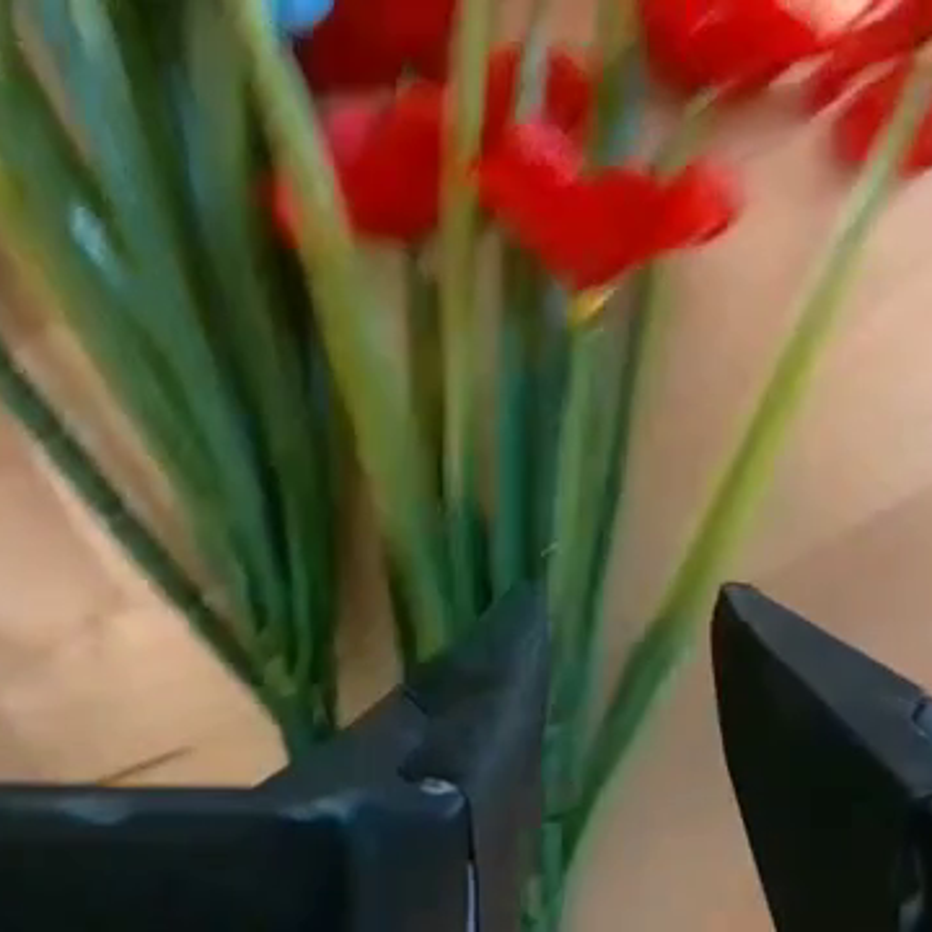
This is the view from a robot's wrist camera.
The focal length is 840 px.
the green stem @ (741,482) L/R of the jaws: right
the green stem @ (741,482) along-axis offset from the jaw tips (metres): 0.025
EE-frame vertical error the green stem @ (741,482) (metres): 0.010 up
